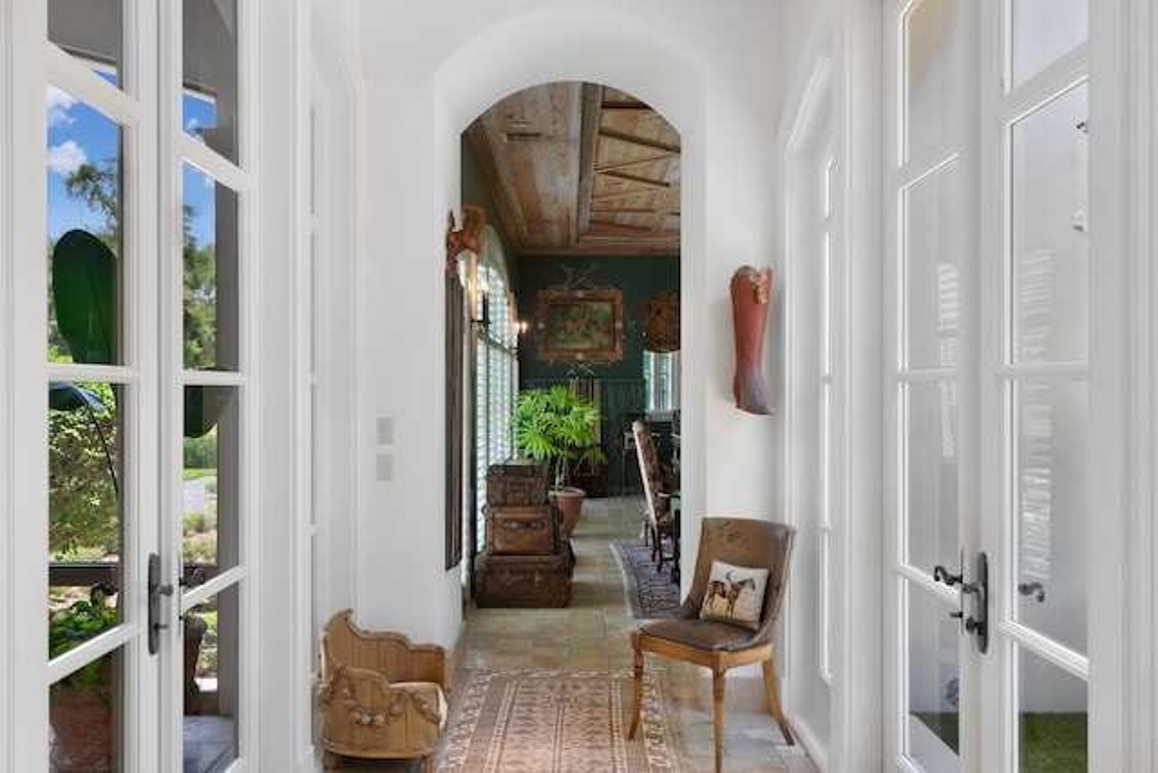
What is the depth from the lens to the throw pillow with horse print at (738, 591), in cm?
341.8
